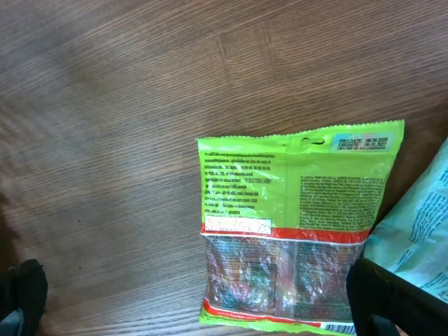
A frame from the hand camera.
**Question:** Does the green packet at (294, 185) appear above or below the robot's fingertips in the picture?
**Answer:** In the picture, the green packet at (294, 185) is above the robot's fingertips.

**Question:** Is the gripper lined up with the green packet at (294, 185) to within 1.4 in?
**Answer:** nope

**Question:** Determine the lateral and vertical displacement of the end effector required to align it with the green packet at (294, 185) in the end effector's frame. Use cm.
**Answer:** You'd move 6.9 cm right and 3.4 cm down.

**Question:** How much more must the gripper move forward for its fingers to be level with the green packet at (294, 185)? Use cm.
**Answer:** The green packet at (294, 185) is 12.0 cm ahead.

